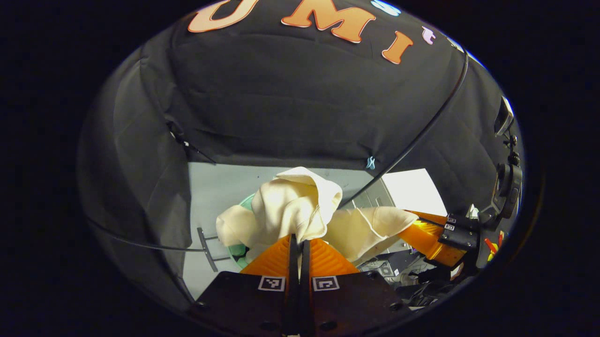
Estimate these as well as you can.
Q1. Tell me the distance from the camera to the point at x=229, y=110. Report lengths in centimeters. Just the number.
A1. 63.9

Q2. At what distance from the camera does the point at x=347, y=108 appear (centimeters)? Just the number.
A2. 72.1

Q3. distance the point at x=328, y=154 and the point at x=254, y=111
Report lengths in centimeters. Just the number.
A3. 60.6

Q4. For the point at x=328, y=154 and the point at x=365, y=98, how much farther from the camera is the first (centimeters)? Just the number.
A4. 38.0

Q5. how far away is the point at x=254, y=111 from the camera in this shot
Report lengths in centimeters. Just the number.
A5. 67.3

Q6. how far away is the point at x=377, y=68 from the camera in this shot
Report lengths in centimeters. Just the number.
A6. 49.3

Q7. The point at x=321, y=131 is how far from the camera (centimeters)? Just the number.
A7. 85.2

Q8. What's the as-the-crow-flies distance from the point at x=365, y=98 to the point at x=321, y=131 (centimeters)? Just the number.
A8. 34.5

